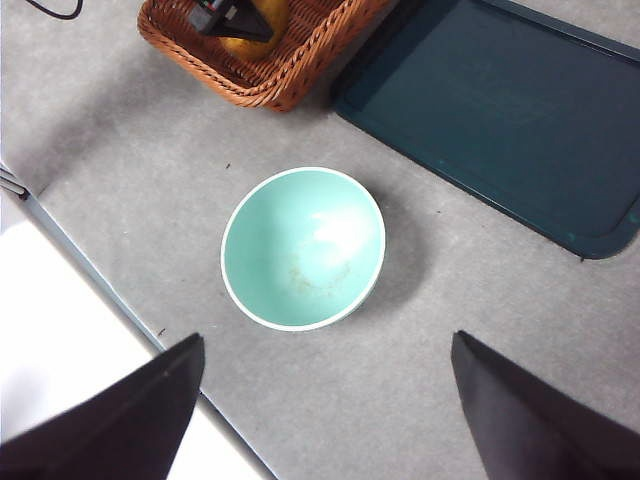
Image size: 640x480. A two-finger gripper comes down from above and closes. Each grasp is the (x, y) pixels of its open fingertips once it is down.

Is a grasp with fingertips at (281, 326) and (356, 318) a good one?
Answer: No

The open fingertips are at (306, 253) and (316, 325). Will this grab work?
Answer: No

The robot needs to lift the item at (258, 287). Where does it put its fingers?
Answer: [[338, 225], [373, 186]]

